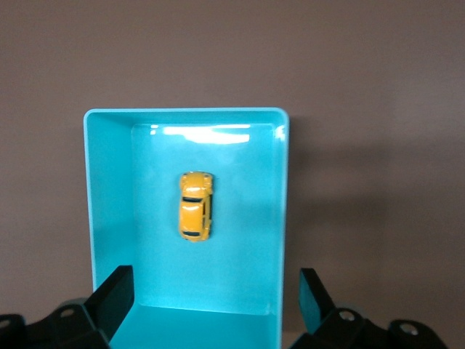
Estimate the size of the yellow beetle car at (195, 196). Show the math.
True size ≈ 10.2 cm
Opposite edges: (194, 241), (196, 172)
Size in pixels = √((196 − 194)² + (241 − 172)²) = 69 px
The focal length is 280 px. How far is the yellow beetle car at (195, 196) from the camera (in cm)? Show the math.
Depth = focal length × true size / size in pixels = 280 × 10.2 / 69 = 41.4 cm
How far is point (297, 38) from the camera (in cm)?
39.2
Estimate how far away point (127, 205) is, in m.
0.427
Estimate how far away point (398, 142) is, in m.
0.394
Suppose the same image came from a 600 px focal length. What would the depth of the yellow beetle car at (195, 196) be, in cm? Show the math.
Depth = focal length × true size / size in pixels = 600 × 10.2 / 69 = 88.7 cm
